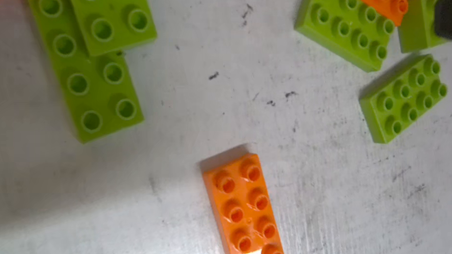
Q: Hey, how wide's the lime brick seen at (398, 101) (centimeters)?
A: ~3.2 cm
